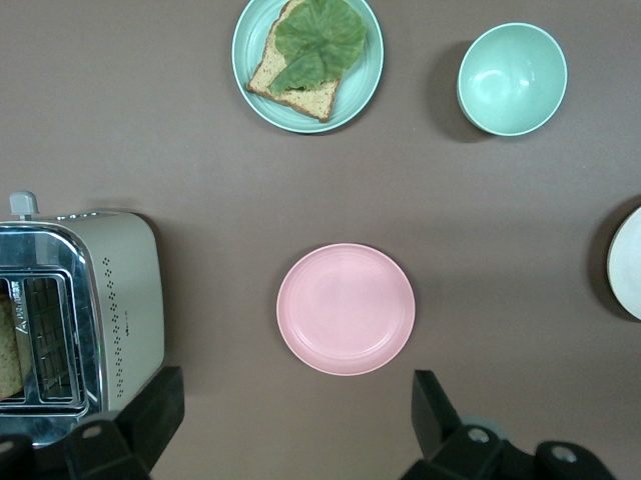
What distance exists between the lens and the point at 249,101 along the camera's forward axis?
1.705 feet

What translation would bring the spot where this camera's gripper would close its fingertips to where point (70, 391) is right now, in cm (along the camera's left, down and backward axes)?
(27.2, 10.2, -26.4)

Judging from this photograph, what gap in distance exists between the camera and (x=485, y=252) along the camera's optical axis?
0.57 m

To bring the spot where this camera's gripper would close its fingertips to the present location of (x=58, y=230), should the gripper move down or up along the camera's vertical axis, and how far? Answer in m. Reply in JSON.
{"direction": "up", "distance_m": 0.076}

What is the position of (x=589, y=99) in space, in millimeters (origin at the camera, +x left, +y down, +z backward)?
(-369, -201, -534)

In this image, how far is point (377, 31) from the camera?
50.6 centimetres

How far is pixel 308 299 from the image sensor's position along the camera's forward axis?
0.57 m

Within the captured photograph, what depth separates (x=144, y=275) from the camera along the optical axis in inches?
20.06

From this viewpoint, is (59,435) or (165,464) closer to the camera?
(59,435)

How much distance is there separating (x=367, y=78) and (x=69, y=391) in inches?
20.72

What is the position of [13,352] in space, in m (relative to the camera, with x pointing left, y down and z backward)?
(0.337, 0.118, -0.418)

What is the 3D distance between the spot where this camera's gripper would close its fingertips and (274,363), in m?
0.46

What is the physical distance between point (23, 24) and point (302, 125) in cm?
40.6

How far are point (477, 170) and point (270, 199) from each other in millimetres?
297

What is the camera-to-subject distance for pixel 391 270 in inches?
22.16

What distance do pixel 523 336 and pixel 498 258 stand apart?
129 millimetres

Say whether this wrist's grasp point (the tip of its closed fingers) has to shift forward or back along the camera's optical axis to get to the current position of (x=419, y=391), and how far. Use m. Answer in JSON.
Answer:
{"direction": "back", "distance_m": 0.025}

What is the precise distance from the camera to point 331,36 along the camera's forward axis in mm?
501

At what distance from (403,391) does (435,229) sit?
25.7 centimetres

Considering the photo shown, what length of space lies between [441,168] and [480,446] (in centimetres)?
49.4

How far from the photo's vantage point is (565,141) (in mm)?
542

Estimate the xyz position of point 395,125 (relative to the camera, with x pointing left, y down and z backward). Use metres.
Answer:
(-0.100, -0.167, -0.543)

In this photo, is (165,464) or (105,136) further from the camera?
(165,464)

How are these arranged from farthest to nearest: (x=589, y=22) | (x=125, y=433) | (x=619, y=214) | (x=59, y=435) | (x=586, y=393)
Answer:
(x=586, y=393), (x=619, y=214), (x=589, y=22), (x=59, y=435), (x=125, y=433)

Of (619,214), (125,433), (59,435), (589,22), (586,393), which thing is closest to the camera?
(125,433)

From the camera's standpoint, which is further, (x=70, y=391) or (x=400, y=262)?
(x=400, y=262)

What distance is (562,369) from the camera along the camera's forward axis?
59.1 centimetres
